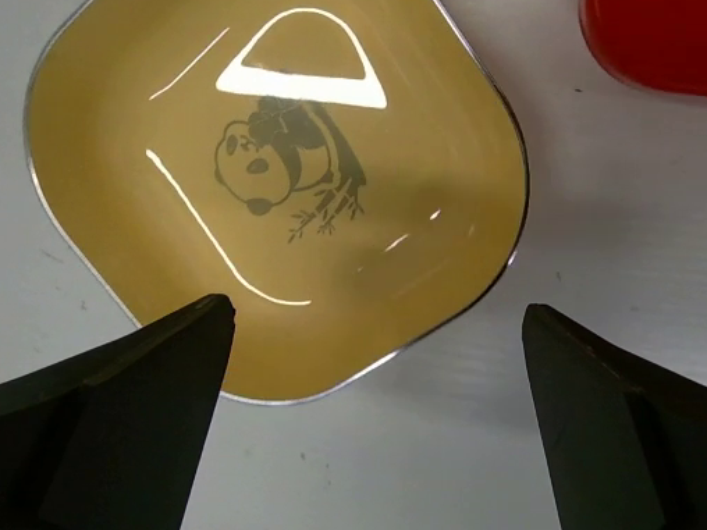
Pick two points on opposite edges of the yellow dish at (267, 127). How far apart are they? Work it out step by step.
True size ≈ 15.2 cm
Edges: (92, 267), (451, 23)
Size in the image = √((451 − 92)² + (267 − 23)²) = 434 px
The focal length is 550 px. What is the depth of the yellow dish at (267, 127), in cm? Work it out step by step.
Depth = focal length × true size / size in the image = 550 × 15.2 / 434 = 19.3 cm
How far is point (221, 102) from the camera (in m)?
0.202
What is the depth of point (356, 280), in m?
0.209
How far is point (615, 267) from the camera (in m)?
0.198
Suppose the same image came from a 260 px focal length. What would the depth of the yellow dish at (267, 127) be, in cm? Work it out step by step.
Depth = focal length × true size / size in the image = 260 × 15.2 / 434 = 9.1 cm
